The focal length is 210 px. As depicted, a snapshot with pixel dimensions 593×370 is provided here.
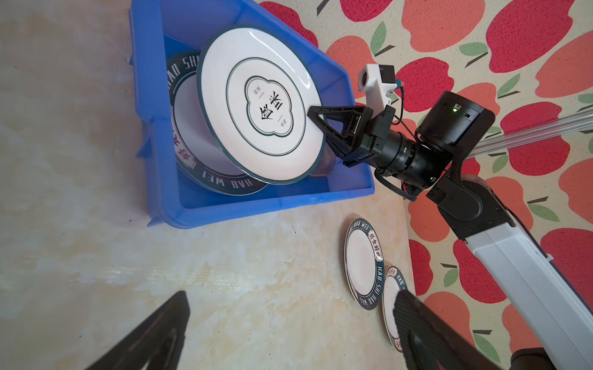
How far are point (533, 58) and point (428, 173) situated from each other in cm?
50.6

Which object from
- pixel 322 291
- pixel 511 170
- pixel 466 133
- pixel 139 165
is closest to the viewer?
pixel 139 165

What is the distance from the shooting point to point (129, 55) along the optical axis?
9.07 inches

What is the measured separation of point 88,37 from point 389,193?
0.779 m

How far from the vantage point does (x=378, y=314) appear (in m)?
0.509

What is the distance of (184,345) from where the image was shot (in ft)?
0.711

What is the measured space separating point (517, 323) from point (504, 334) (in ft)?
0.142

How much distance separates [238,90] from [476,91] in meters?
0.682

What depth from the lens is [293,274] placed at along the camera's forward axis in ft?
1.123

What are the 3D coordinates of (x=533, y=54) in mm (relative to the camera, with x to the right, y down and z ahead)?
(552, -286, 496)

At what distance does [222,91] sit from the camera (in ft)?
0.718

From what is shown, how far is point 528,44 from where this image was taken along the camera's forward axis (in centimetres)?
47.8

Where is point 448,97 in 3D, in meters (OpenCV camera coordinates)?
(0.195, -0.106, 0.272)

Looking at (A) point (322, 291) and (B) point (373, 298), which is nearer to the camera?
(A) point (322, 291)

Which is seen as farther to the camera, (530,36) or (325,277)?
(530,36)

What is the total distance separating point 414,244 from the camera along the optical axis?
828 millimetres

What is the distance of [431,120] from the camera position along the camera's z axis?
0.935 feet

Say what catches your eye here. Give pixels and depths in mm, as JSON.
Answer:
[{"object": "lettered-rim plate", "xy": [224, 185], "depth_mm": 251}]
